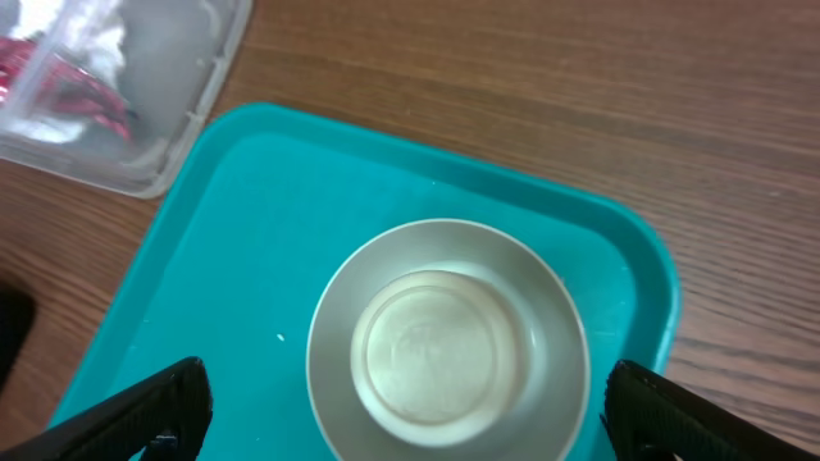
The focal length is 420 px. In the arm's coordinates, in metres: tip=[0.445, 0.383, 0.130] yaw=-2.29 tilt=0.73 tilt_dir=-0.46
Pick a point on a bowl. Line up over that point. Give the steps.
Bowl: pixel (449, 352)
Going straight down, the gripper lands at: (461, 360)
Gap right in the image: about -0.006 m
Gap up in the image: about 0.004 m
Image right, in the arm's axes = (cos(yaw), sin(yaw)) = (cos(-2.29), sin(-2.29)) = (-0.659, -0.752)
Image up, in the arm's axes = (-sin(yaw), cos(yaw)) = (0.752, -0.659)
Move = gap right * image right + gap up * image up = -0.006 * (-0.659, -0.752) + 0.004 * (0.752, -0.659) = (0.007, 0.002) m
Goal = tip + move = (0.445, 0.383) + (0.007, 0.002) = (0.452, 0.385) m
Length of the move = sqrt(0.007^2 + 0.002^2) = 0.007 m
Lined up before moving (within 0.02 m)? 0.007 < 0.02, so yes
